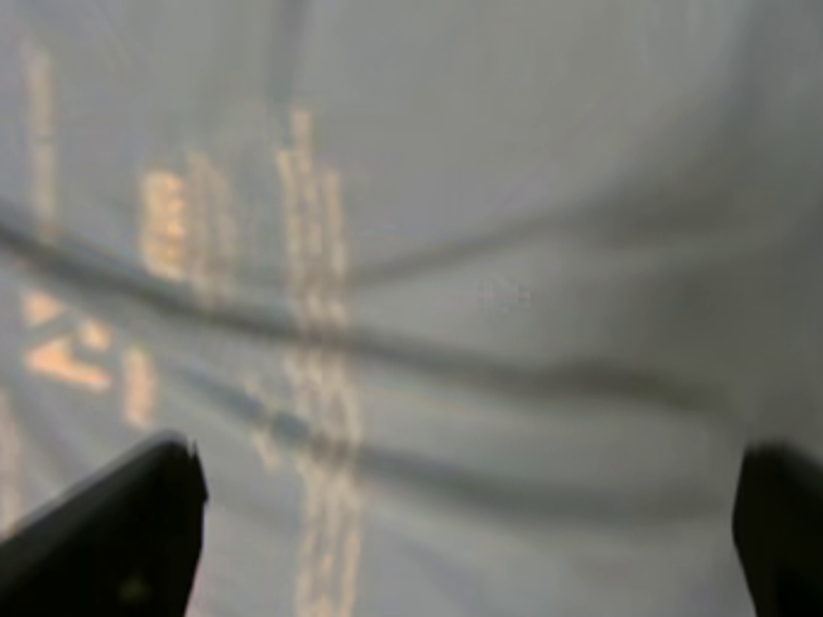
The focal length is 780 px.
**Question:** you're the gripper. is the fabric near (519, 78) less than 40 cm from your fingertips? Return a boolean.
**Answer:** true

